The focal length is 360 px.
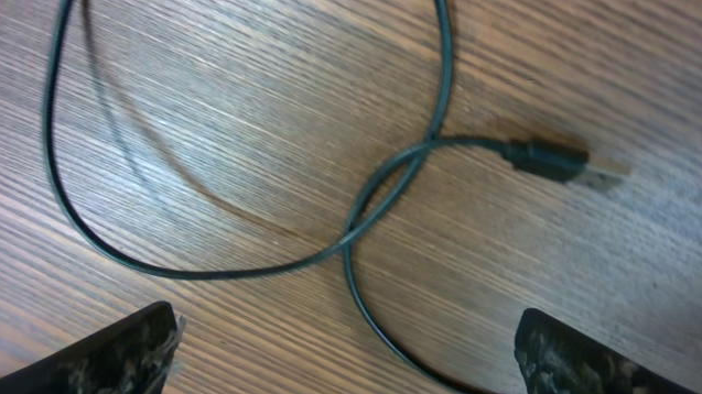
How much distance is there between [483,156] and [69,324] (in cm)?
23.5

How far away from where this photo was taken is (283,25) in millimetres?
117

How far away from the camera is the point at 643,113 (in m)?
0.108

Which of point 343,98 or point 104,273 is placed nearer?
point 343,98

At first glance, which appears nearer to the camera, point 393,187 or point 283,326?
point 393,187

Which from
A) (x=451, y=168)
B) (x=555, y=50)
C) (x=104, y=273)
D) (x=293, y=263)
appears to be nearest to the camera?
(x=555, y=50)

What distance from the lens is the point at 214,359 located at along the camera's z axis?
0.622ft

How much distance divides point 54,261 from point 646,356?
0.275 m

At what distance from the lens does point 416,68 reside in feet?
0.376

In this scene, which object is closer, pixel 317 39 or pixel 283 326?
pixel 317 39

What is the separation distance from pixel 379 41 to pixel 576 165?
75 mm

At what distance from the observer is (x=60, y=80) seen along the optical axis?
0.139 meters

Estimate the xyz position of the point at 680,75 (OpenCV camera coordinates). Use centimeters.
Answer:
(9.5, -3.5, 10.3)

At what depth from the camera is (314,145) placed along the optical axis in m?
0.131

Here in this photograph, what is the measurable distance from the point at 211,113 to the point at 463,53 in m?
0.091

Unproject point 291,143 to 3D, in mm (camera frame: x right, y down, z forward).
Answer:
(-22, -20, 133)

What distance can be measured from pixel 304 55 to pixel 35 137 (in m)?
0.127

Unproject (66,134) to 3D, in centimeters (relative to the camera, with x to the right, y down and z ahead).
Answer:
(-12.0, -2.6, 14.9)

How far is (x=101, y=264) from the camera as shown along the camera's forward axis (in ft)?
0.577

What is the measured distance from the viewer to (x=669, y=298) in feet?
0.426

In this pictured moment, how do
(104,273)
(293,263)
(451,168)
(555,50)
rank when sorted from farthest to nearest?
(104,273)
(293,263)
(451,168)
(555,50)

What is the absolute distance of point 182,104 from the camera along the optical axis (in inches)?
5.27

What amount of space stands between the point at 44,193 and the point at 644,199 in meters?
0.244
